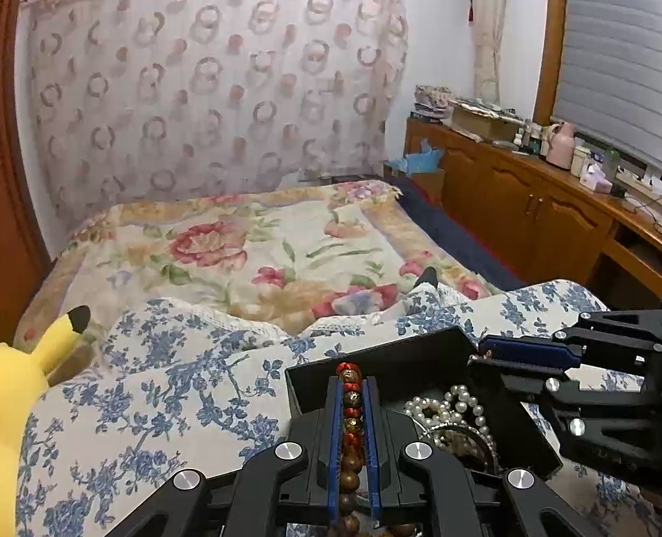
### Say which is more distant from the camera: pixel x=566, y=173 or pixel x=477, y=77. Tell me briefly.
The farther one is pixel x=477, y=77.

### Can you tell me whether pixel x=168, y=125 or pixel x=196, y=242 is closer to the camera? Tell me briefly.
Pixel x=196, y=242 is nearer.

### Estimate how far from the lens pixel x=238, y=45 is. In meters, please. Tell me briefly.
1.49 meters.

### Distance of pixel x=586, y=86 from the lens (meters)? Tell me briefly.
It's about 1.19 meters away.

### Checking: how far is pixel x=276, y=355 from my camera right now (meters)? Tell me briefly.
Maybe 0.27 meters.

